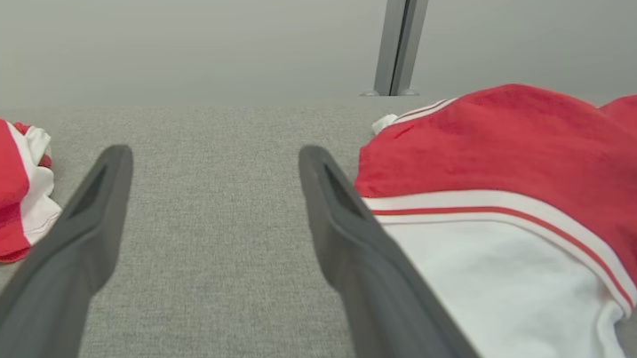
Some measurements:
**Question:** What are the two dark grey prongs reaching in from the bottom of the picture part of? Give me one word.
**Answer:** Gripper

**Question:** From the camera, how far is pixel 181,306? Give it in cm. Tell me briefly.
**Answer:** About 22.4cm.

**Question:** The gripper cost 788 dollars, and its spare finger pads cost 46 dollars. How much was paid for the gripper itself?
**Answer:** The gripper cost 788 dollars.

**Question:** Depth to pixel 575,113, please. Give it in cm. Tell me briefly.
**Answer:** 26.1cm.

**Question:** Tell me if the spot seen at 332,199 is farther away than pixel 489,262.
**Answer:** no

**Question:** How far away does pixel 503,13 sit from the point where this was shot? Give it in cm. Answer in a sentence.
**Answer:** It's roughly 74.3cm from the lens.

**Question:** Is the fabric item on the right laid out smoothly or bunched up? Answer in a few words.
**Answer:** Loosely bunched up

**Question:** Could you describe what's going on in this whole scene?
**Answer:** Two dark grey gripper fingers reach over a surface covered in grey woven fabric. Red and white cloth items lie on either side, with a larger one on the right and another partly cut off on the left. Behind them is a plain pale backdrop with a grey metal post.

